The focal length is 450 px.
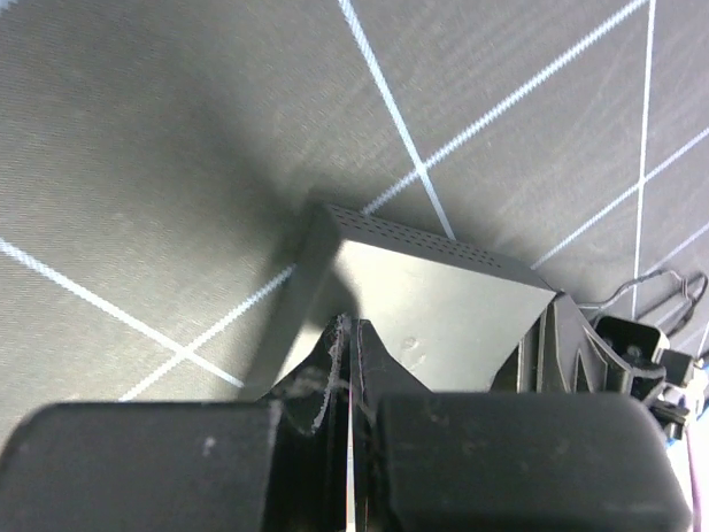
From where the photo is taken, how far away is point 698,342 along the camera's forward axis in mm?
491

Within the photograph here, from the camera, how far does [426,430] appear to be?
0.032 meters

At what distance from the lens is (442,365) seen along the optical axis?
17.7 cm

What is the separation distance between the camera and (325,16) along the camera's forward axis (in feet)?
0.390

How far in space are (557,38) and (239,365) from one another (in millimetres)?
170

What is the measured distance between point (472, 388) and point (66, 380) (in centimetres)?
15.4

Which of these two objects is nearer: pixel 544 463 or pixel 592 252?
pixel 544 463

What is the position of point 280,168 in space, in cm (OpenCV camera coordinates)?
(-2.2, -3.0, 13.8)

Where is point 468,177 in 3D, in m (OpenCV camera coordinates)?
(0.045, -0.035, 0.177)

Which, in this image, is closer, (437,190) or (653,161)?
(437,190)

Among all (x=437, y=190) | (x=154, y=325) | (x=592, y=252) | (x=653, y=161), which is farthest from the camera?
(x=592, y=252)

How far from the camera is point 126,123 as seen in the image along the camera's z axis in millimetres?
112

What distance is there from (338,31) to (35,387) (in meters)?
0.143

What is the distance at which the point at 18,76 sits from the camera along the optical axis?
9.7 centimetres

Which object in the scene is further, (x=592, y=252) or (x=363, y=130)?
(x=592, y=252)

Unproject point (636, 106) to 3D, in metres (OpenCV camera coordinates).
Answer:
(0.125, -0.071, 0.199)

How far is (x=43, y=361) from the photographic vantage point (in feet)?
0.457

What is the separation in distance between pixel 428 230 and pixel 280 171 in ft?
0.233

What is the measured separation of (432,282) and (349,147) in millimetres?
52

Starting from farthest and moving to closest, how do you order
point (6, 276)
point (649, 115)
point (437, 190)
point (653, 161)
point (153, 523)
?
point (653, 161)
point (649, 115)
point (437, 190)
point (6, 276)
point (153, 523)

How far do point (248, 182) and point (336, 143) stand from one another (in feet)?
0.098

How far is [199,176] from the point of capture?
5.04 inches

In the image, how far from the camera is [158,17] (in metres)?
0.102
